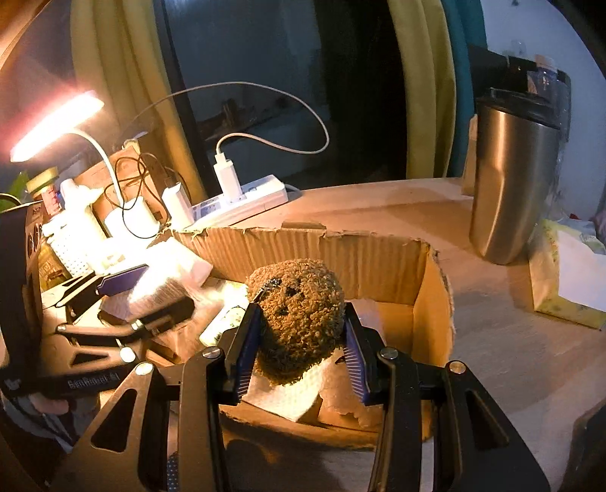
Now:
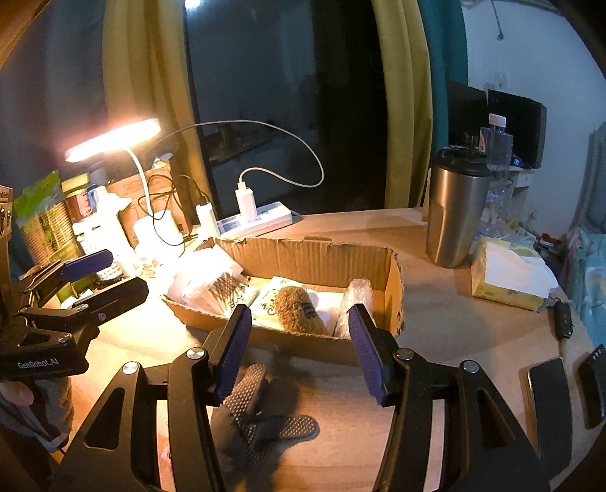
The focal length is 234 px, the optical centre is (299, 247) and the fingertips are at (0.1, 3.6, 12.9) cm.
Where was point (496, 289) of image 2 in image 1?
[567, 304]
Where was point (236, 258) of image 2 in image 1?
[201, 254]
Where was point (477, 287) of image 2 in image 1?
[544, 299]
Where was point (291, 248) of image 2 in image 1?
[264, 240]
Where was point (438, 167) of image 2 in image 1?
[489, 110]
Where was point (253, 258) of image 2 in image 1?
[219, 255]
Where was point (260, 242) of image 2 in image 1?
[223, 234]
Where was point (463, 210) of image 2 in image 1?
[528, 174]
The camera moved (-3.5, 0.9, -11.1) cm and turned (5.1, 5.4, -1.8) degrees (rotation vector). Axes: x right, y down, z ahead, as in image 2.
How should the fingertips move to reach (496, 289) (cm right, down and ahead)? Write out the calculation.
Same point in image 1: (567, 304)
Lens distortion: too large to triangulate
Depth by eye ≈ 21.3 cm
Right of the camera ≈ 24.9 cm
Down from the camera ≈ 5.3 cm
Offset = (right, down, depth) − fingertips = (24.9, 5.3, 21.3) − (0.1, 3.6, 12.9) = (24.8, 1.7, 8.4) cm
Between the fingers? no
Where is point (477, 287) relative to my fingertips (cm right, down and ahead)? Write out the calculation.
Same point in image 1: (544, 299)
Lens distortion: too large to triangulate
Depth by eye ≈ 23.5 cm
Right of the camera ≈ 23.1 cm
Down from the camera ≈ 5.2 cm
Offset = (right, down, depth) − fingertips = (23.1, 5.2, 23.5) − (0.1, 3.6, 12.9) = (23.0, 1.6, 10.6) cm
Between the fingers? no
